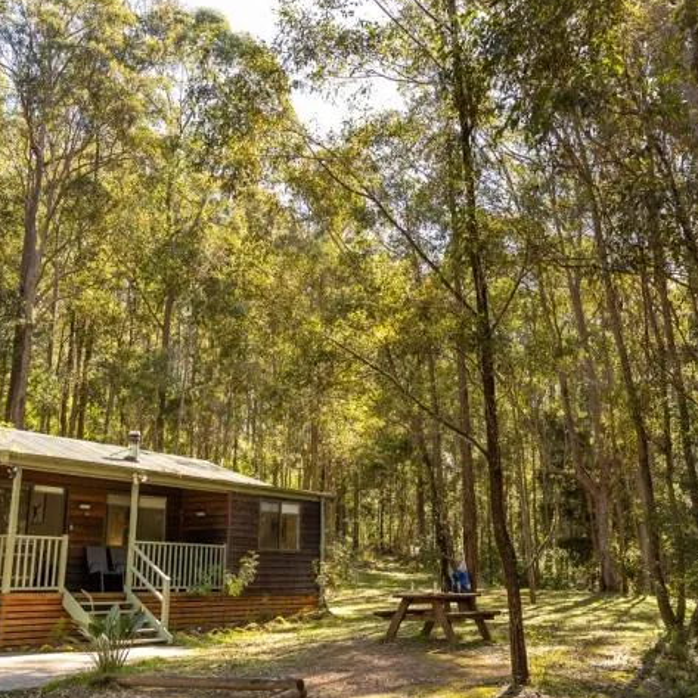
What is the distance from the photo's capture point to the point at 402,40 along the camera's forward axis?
401 inches

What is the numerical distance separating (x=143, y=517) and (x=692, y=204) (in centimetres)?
1279

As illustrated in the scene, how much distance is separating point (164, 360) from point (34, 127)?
776 centimetres

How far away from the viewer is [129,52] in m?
24.4

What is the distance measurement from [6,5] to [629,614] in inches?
869

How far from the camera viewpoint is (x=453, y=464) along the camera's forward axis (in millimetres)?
38913

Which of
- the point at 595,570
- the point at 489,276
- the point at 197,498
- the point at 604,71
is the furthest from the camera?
the point at 595,570

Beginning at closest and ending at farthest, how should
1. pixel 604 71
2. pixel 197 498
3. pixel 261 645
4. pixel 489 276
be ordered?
pixel 604 71
pixel 489 276
pixel 261 645
pixel 197 498

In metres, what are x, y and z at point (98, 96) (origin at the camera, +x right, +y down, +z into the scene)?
(-7.10, -7.15, 23.62)

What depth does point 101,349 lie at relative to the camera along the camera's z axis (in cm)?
3239

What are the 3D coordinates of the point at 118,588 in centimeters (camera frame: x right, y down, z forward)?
(-422, 439, 1522)

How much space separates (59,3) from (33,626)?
59.9ft

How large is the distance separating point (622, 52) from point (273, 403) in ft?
57.1

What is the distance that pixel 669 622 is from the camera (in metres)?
10.1

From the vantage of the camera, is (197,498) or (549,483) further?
(549,483)

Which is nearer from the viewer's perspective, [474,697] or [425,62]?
[474,697]

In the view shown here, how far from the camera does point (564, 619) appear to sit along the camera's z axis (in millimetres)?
15031

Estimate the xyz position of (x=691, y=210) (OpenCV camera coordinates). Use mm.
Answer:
(3291, -1334, 7762)

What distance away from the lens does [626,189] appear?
7.24 meters

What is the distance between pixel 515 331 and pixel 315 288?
5738mm

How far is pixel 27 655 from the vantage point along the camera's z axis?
37.4 ft

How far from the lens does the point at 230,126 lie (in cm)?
1051

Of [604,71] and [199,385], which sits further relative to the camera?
[199,385]
